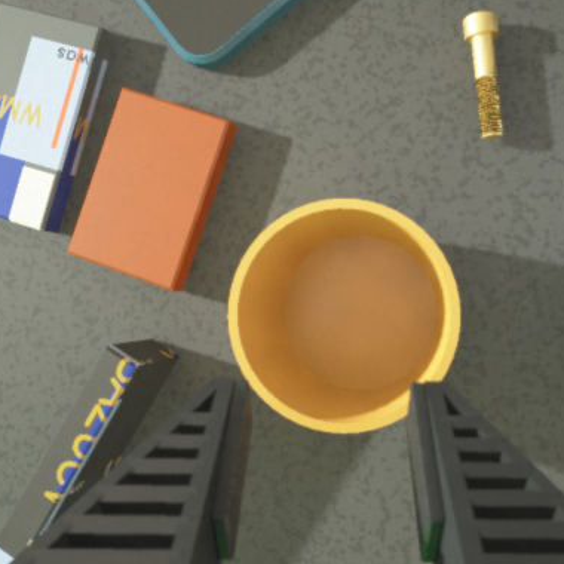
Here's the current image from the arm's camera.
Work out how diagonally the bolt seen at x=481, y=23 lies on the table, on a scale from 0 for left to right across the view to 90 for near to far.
85 deg
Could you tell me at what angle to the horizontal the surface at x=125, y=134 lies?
0 deg
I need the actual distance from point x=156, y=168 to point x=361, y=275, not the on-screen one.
7 cm
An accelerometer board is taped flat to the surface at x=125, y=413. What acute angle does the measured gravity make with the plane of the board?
0 deg
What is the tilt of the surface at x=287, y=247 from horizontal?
86 deg
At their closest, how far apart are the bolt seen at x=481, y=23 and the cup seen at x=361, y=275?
3 cm
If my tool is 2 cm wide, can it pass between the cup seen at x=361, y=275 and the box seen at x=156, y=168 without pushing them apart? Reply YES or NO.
YES
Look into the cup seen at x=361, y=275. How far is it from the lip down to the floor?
4 cm
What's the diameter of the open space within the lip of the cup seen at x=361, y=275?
5 cm
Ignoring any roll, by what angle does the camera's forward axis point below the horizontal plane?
77 deg
